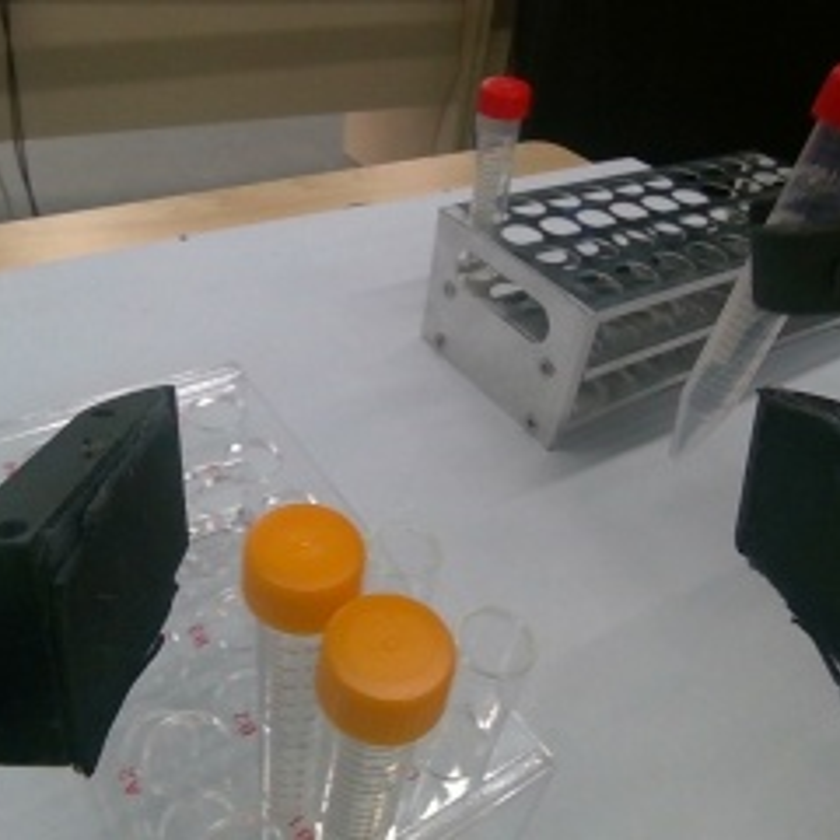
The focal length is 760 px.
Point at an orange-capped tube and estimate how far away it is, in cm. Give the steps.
Position in the image: (386, 656)
Edges: (327, 717), (439, 717)
Span in pixels = 439 − 327 = 112 px
Real span ≈ 1.7 cm
Depth = focal length × real span ÷ span in pixels = 760 × 1.7 ÷ 112 = 11.5 cm
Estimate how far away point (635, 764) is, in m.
0.231
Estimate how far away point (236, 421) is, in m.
0.231
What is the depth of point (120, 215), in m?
0.521
